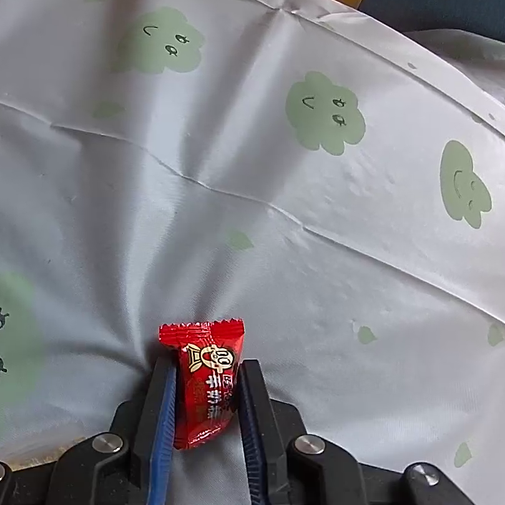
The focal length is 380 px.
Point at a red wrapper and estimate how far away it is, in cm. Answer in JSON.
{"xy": [208, 349], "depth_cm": 11.1}
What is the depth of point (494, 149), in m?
0.212
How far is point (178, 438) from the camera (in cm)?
10.8
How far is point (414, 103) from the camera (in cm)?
20.6
